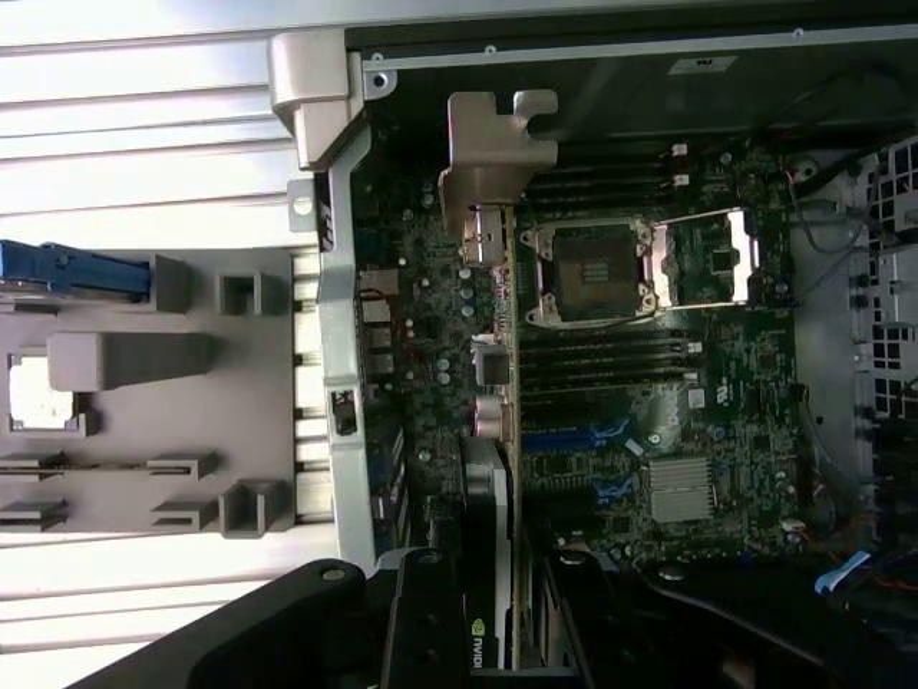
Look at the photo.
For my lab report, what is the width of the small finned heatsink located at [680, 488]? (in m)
about 0.042 m
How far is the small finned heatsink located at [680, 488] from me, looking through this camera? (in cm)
about 40.1 cm
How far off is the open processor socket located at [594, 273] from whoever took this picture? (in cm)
about 39.6 cm
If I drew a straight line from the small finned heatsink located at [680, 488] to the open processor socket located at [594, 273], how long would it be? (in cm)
about 16.5 cm
